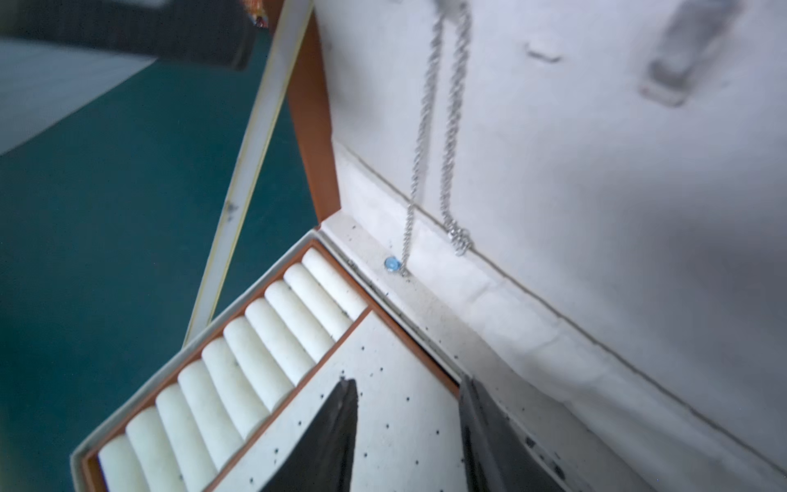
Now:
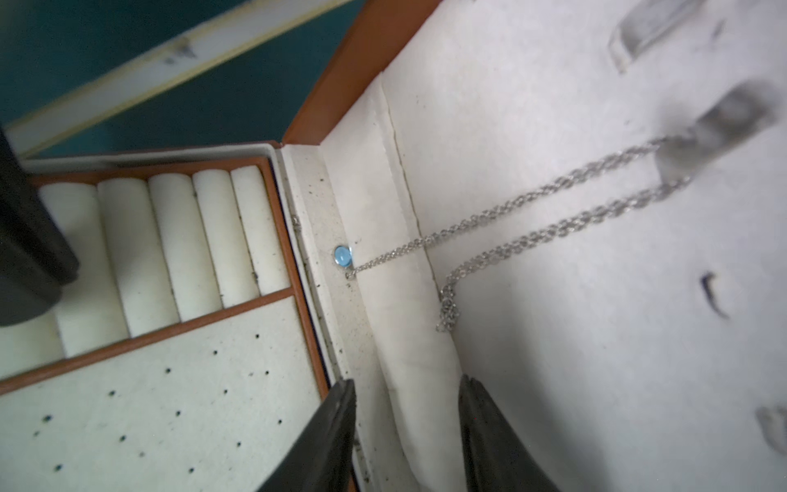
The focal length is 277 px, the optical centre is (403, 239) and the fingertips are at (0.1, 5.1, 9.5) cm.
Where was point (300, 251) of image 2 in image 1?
[363, 279]
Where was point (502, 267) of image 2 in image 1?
[456, 173]
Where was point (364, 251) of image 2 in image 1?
[397, 246]
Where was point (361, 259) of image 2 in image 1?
[400, 254]
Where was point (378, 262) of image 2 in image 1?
[407, 246]
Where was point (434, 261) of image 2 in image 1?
[429, 211]
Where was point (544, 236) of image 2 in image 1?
[452, 128]
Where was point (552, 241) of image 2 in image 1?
[458, 127]
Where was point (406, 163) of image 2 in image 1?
[376, 168]
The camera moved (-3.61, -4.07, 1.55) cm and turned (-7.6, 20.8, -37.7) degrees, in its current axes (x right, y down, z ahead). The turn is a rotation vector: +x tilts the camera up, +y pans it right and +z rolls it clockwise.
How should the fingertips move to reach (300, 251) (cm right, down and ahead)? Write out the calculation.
Match in image 1: (363, 279)
Lens distortion: small
Without the rotation = (363, 279) rotated by (7.6, -20.8, 37.7) degrees = (251, 175)
Shift in y = 175 − 251 = -76 px
Pixels from centre = 175 − 239 = -64 px
Depth = (focal length × move down − pixels from centre × move ahead) / shift = (277 × (-4.07) − (-64) × 1.55) / (-76) = (-1127.39 − (-99.2)) / (-76) = -1028.19 / (-76) = 13.5 cm
Right of the camera = (x − centre x) × depth / focal length = (300 − 403) × 13.5 / 277 = -5.0 cm
Down from the camera = (y − centre y) × depth / focal length = (251 − 239) × 13.5 / 277 = 0.6 cm
Offset = (right, down, depth) − fingertips = (-5.0, 0.6, 13.5) − (0.1, 5.1, 9.5) = (-5.1, -4.5, 4.0) cm
Between the fingers? no
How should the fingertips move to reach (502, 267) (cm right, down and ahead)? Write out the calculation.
Match in image 1: (456, 173)
Lens distortion: small
Without the rotation = (456, 173) rotated by (7.6, -20.8, 37.7) degrees = (403, 153)
Shift in y = 153 − 267 = -114 px
Pixels from centre = 153 − 239 = -86 px
Depth = (focal length × move down − pixels from centre × move ahead) / shift = (277 × (-4.07) − (-86) × 1.55) / (-114) = (-1127.39 − (-133.3)) / (-114) = -994.09 / (-114) = 8.7 cm
Right of the camera = (x − centre x) × depth / focal length = (502 − 403) × 8.7 / 277 = 3.1 cm
Down from the camera = (y − centre y) × depth / focal length = (267 − 239) × 8.7 / 277 = 0.9 cm
Offset = (right, down, depth) − fingertips = (3.1, 0.9, 8.7) − (0.1, 5.1, 9.5) = (3.0, -4.2, -0.8) cm
Between the fingers? no
